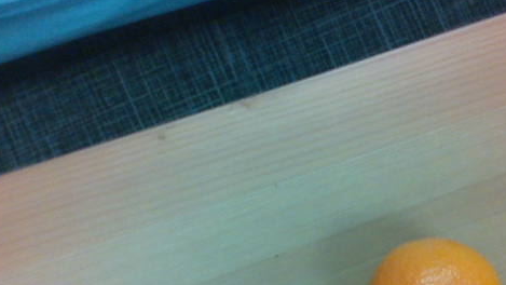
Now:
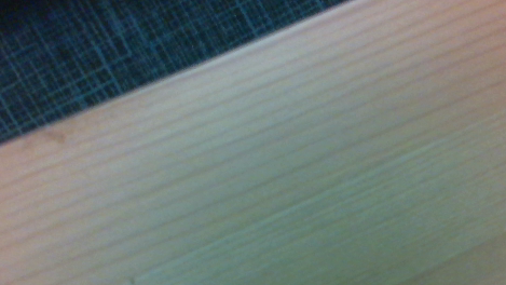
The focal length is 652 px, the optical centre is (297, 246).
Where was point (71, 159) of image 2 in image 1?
[252, 117]
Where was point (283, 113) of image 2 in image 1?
[364, 103]
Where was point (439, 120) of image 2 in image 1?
[451, 114]
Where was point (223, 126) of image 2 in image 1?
[332, 107]
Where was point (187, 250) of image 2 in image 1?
[306, 171]
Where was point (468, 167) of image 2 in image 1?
[466, 142]
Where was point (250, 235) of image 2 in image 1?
[340, 167]
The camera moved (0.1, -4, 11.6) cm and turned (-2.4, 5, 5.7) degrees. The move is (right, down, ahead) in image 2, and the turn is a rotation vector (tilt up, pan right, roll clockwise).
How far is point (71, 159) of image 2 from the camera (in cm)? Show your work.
Match in image 1: (252, 117)
Lens distortion: small
Corrected for the turn = (252, 117) rotated by (2.4, -5, -5.7) degrees = (179, 95)
Shift in x = 179 − 71 = 108 px
Pixels from centre = 179 − 297 = -118 px
Depth = (focal length × move right − pixels from centre × move ahead) ÷ shift = (652 × 0.1 − (-118) × 11.6) ÷ 108 = (65.2 − (-1368.8)) ÷ 108 = 1434 ÷ 108 = 13.3 cm
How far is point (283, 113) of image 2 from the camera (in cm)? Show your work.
Match in image 1: (364, 103)
Lens distortion: small
Corrected for the turn = (364, 103) rotated by (2.4, -5, -5.7) degrees = (291, 72)
Shift in y = 72 − 113 = -41 px
Pixels from centre = 72 − 246 = -174 px
Depth = (focal length × move down − pixels from centre × move ahead) ÷ shift = (652 × (-4) − (-174) × 11.6) ÷ (-41) = (-2608 − (-2018.4)) ÷ (-41) = -589.6 ÷ (-41) = 14.4 cm
